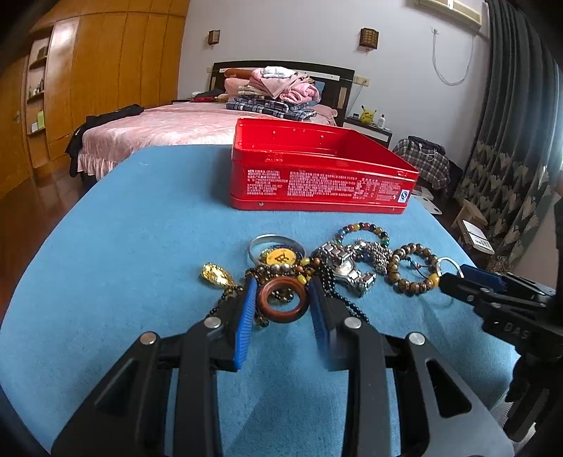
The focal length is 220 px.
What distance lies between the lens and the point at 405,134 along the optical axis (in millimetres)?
1896

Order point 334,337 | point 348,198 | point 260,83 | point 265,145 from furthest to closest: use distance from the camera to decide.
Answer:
point 260,83 > point 265,145 > point 348,198 > point 334,337

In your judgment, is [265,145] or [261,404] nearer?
[261,404]

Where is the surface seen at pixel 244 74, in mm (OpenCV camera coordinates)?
(-337, -1340, 1476)

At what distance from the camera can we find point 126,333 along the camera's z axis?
0.103m

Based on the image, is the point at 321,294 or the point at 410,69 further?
the point at 410,69

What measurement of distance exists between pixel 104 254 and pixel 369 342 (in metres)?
0.215

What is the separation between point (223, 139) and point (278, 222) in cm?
62.4

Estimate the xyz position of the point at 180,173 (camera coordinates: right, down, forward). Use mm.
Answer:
(-157, -88, 297)

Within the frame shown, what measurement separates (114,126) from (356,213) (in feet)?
4.510

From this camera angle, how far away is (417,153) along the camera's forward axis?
170.7cm

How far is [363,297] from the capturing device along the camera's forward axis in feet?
0.519

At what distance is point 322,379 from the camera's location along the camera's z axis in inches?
4.09

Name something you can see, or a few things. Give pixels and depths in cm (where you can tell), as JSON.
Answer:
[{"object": "brown wooden ring", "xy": [283, 313]}, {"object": "gold pendant", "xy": [215, 276], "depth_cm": 14.9}, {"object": "blue table", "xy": [141, 246], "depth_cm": 16.8}, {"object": "steel watch", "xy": [347, 267], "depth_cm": 17.3}, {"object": "open red tin", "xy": [317, 186], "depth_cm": 23.0}]

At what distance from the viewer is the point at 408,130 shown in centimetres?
185.9

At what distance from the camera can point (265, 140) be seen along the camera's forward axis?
39.8 centimetres

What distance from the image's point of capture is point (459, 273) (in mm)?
165

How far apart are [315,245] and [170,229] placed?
14.2 cm
